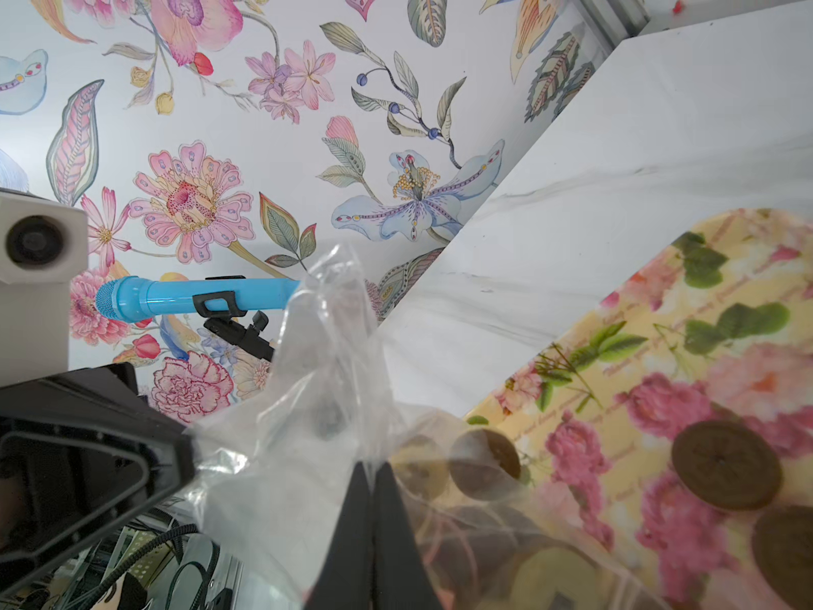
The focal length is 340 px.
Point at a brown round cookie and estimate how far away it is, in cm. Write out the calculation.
Pixel: (724, 460)
Edge pixels: (704, 501), (748, 429)
Span in pixels = √((748 - 704)² + (501 - 429)²) = 84 px
Physical span ≈ 3.2 cm
Distance from the camera = focal length × physical span / span in pixels = 340 × 3.2 / 84 = 13.0 cm
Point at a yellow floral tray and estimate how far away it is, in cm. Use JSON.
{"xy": [730, 333], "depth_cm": 15.6}
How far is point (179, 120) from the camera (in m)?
0.401
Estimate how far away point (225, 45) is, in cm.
37.3
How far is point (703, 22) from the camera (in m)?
0.274
